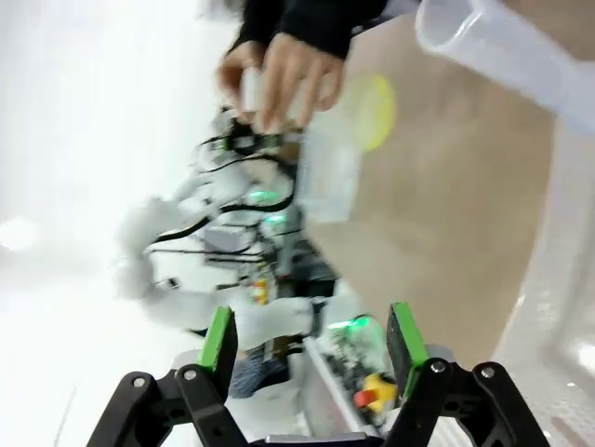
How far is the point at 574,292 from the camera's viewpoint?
0.792 ft

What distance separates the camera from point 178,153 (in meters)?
4.007

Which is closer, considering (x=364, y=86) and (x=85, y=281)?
(x=364, y=86)

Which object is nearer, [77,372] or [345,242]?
[345,242]

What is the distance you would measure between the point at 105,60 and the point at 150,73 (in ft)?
2.047

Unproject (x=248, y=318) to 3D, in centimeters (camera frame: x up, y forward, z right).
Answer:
(-23.7, 85.9, -13.4)

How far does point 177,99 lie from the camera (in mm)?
3782

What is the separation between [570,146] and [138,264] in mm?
856

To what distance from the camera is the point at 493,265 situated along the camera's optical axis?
1.164 feet

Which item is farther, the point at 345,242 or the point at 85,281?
the point at 85,281

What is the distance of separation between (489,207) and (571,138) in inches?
5.49

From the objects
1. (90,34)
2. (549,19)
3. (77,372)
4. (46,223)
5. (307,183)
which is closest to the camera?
(549,19)

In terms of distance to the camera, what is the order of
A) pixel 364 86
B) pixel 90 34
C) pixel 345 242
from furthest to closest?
pixel 90 34, pixel 345 242, pixel 364 86

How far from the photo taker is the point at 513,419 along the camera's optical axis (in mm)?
70

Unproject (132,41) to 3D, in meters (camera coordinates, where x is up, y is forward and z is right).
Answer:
(2.288, 3.321, -2.049)

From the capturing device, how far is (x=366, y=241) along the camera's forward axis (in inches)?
26.80

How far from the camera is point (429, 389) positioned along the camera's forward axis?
0.285 feet

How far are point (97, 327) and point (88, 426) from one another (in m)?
1.359

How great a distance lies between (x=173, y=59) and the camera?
3.596 m

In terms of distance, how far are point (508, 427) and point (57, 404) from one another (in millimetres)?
3076

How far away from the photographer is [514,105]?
321 mm

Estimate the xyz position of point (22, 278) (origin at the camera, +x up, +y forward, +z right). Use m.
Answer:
(-0.643, 3.196, -3.514)

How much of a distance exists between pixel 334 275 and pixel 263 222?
619 mm
